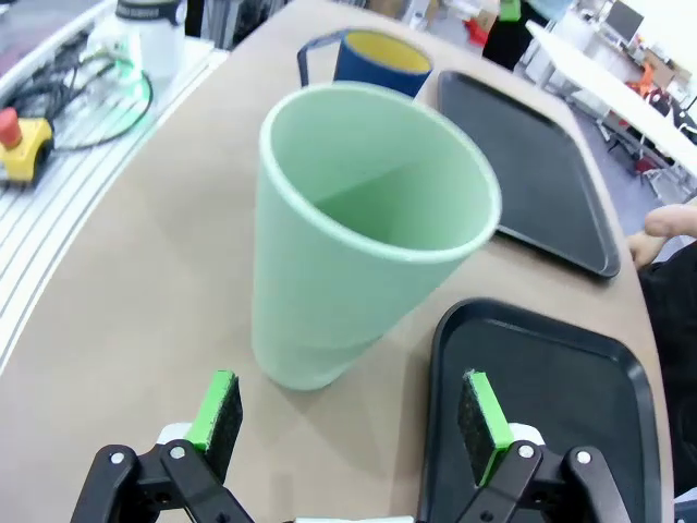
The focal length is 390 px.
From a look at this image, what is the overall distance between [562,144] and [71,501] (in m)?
0.744

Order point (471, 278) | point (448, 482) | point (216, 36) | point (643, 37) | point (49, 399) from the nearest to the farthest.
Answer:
point (49, 399) < point (448, 482) < point (471, 278) < point (216, 36) < point (643, 37)

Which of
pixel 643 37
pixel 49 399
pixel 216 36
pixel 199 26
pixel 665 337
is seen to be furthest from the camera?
pixel 643 37

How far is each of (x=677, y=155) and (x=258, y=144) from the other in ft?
4.712

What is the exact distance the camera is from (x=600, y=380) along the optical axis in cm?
31.2

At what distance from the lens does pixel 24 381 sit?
0.183 meters

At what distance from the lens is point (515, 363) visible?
295 mm

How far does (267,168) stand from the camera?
0.360 feet

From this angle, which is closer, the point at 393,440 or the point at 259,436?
the point at 259,436

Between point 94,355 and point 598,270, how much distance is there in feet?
1.581

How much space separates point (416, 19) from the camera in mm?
1306

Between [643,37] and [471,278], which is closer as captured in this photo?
[471,278]

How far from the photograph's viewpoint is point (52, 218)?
1.282 feet

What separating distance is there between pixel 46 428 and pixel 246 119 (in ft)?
1.069

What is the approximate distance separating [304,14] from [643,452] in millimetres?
769

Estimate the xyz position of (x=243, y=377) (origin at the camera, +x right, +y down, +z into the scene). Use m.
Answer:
(-0.067, 0.067, 0.235)

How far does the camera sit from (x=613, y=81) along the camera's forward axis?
3.978ft

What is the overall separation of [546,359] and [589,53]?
397.6cm

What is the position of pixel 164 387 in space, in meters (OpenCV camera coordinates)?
(-0.113, 0.072, 0.216)

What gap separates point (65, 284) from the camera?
22.6 centimetres

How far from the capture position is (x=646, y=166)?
9.647ft

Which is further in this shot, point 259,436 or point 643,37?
point 643,37

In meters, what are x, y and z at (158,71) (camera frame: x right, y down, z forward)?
(-0.322, -0.336, 0.550)
